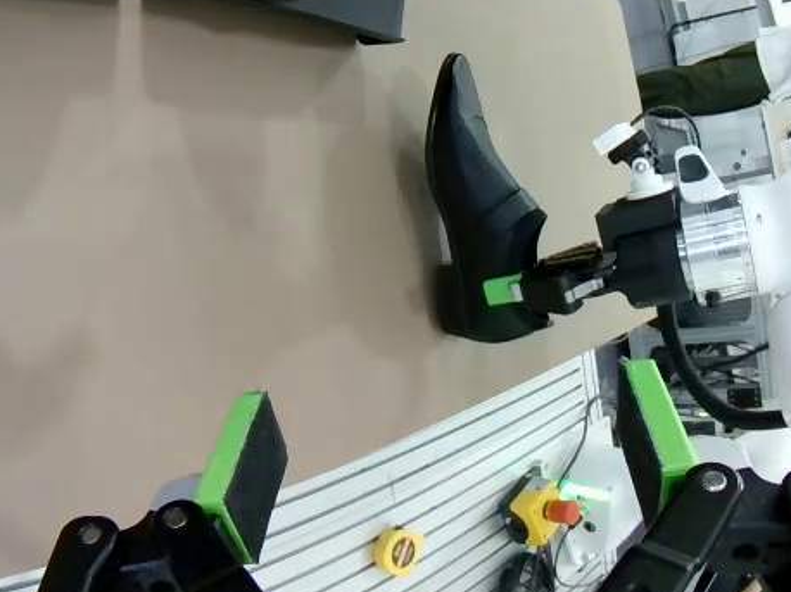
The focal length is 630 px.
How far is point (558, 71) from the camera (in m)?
0.880
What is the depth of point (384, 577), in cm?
67.5
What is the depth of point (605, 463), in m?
0.944
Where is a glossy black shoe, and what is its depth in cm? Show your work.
Location: (493, 220)
Edges: (435, 201), (527, 193)
Size in the image = sqrt((527 - 435)^2 + (201 - 193)^2) = 92 px
Physical size ≈ 8.4 cm
Distance from the camera = focal length * physical size / size in the image = 630 * 8.4 / 92 = 57.5 cm
